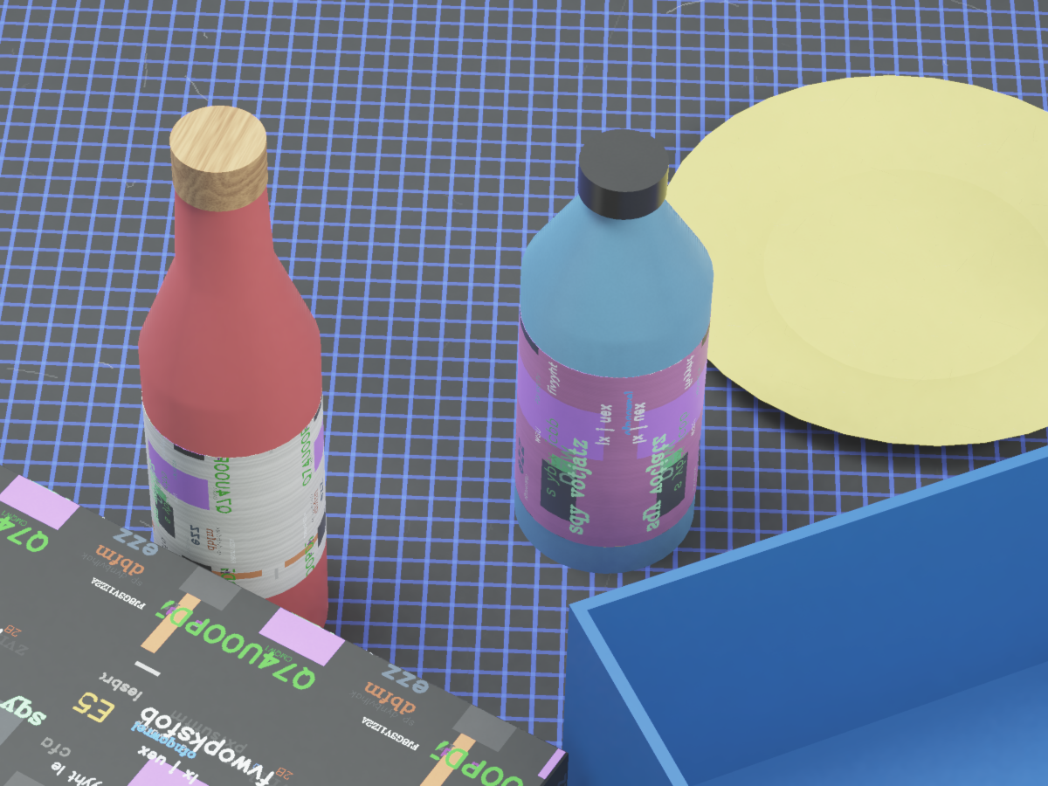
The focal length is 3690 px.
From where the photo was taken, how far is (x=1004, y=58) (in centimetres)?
152.0

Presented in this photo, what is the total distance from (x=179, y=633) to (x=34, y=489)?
0.082m

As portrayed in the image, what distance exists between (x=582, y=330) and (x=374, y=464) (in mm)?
151

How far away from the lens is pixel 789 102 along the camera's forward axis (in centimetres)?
147.8

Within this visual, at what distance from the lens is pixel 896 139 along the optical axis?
1474 millimetres

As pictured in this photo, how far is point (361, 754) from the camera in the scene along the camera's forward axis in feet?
3.920

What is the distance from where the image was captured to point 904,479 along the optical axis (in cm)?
136.4

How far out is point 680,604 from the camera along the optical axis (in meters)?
1.185

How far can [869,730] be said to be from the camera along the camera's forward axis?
4.205 ft

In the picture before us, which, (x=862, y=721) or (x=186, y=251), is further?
(x=862, y=721)

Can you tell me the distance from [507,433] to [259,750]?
0.221 metres

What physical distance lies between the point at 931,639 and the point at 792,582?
0.082m

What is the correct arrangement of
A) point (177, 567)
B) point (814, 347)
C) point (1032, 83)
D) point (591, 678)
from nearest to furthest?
point (591, 678) < point (177, 567) < point (814, 347) < point (1032, 83)

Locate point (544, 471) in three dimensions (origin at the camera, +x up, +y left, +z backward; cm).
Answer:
(-2.8, -0.7, -130.3)

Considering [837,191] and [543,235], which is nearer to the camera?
[543,235]

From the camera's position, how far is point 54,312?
1.412 m

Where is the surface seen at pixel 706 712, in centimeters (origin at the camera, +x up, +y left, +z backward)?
(-10.7, -6.1, -123.5)
